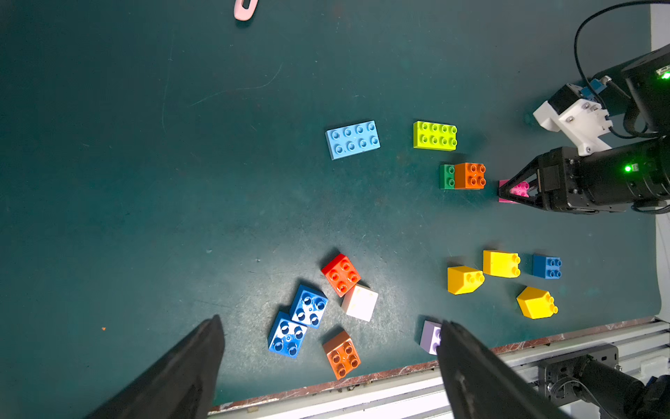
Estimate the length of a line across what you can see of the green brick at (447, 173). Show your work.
Real size: about 3.2 cm
Edge pixels: (447, 164), (447, 189)
Size in pixels = 189 - 164 = 25 px
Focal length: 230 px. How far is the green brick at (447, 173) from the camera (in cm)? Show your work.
Distance = focal length * real size / size in pixels = 230 * 3.2 / 25 = 29.4 cm
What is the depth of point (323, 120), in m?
0.274
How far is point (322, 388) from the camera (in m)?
0.274
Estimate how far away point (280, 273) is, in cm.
25.8
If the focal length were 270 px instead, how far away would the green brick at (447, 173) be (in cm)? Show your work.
Distance = focal length * real size / size in pixels = 270 * 3.2 / 25 = 34.6 cm
